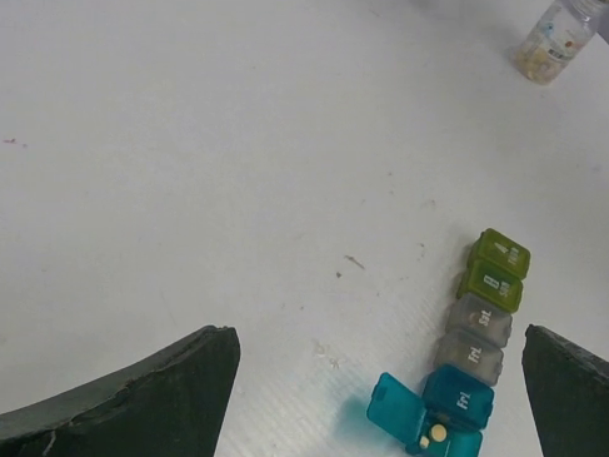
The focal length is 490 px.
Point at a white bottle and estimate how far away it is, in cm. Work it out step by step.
Position in the image: (567, 26)
Edges: (547, 12), (583, 44)
Size in pixels = √((583 - 547)² + (44 - 12)²) = 48 px
Real size ≈ 4.7 cm
Distance = focal length · real size / size in pixels = 490 · 4.7 / 48 = 48.0 cm
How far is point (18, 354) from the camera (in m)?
0.241
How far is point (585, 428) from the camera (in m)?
0.102
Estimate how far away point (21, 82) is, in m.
0.301
